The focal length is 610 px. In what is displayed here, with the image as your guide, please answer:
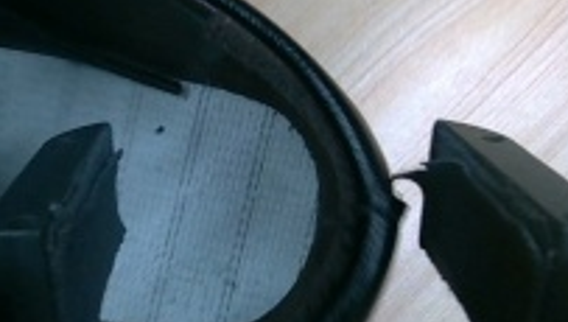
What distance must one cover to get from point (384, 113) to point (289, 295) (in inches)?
2.33

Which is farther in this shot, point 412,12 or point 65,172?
point 412,12

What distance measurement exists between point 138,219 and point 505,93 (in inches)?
4.48

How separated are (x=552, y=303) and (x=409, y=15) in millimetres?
119

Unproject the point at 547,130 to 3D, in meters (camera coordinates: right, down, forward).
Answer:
(0.078, -0.009, 0.189)

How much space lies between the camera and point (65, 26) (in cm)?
16.2

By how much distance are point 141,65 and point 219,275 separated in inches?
2.48

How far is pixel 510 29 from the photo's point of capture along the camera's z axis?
18.8 cm

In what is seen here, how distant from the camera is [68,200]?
81mm

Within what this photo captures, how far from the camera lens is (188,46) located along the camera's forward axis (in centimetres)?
16.4

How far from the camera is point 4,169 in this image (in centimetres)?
16.2

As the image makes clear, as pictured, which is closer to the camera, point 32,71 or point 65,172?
point 65,172

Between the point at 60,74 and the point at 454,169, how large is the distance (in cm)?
11.3

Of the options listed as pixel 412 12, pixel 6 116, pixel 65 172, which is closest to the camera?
pixel 65 172

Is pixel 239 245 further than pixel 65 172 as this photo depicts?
Yes

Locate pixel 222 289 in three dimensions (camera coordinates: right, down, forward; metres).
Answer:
(-0.018, 0.037, 0.170)

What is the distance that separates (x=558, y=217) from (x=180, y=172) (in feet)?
0.363

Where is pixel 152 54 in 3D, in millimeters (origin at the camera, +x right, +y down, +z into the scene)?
(-37, -29, 166)

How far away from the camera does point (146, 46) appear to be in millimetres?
164

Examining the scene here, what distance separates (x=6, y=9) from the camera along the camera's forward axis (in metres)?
0.160

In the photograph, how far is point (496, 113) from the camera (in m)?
0.186

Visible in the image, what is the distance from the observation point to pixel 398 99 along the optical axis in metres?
0.181

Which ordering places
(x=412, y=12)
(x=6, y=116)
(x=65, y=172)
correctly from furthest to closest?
1. (x=412, y=12)
2. (x=6, y=116)
3. (x=65, y=172)
